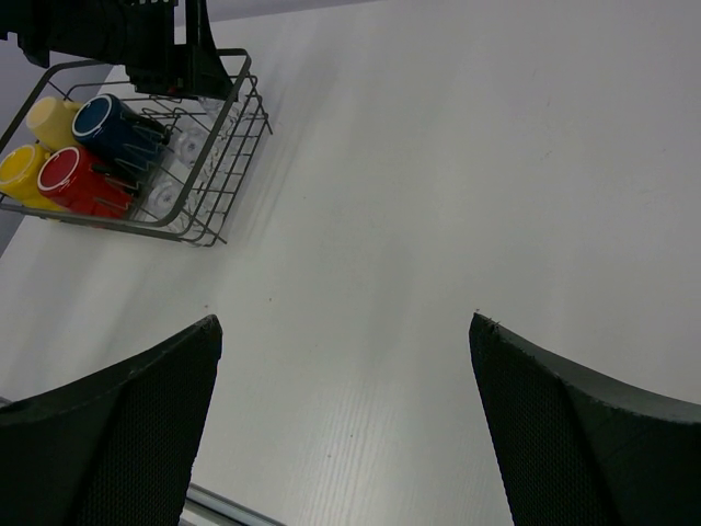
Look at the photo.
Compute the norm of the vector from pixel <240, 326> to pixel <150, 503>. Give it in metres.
About 0.412 metres, straight-line.
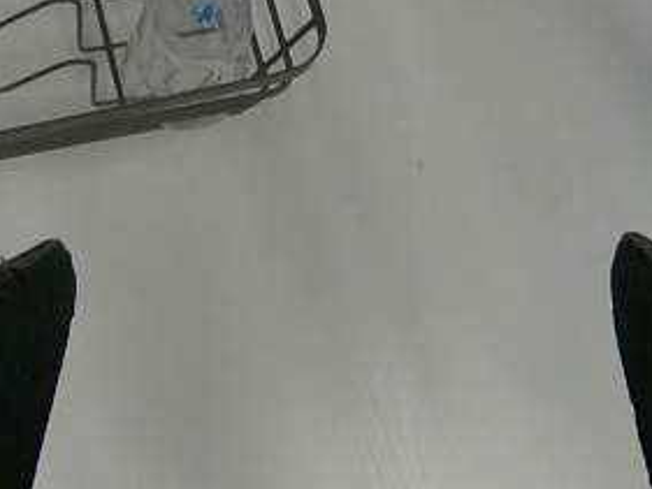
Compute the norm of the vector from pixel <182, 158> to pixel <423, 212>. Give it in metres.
About 0.135 metres, straight-line.
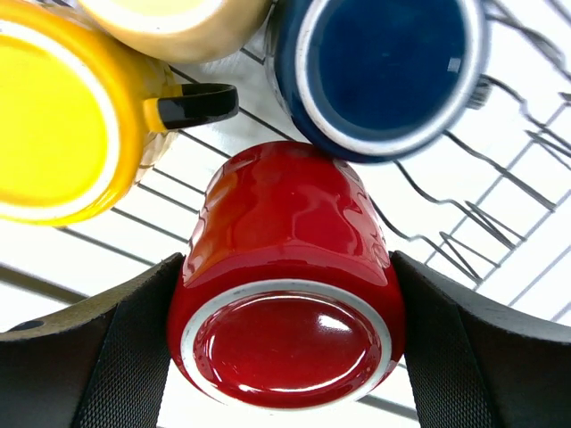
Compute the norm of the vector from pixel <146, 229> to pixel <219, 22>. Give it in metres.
About 0.192 metres, straight-line.
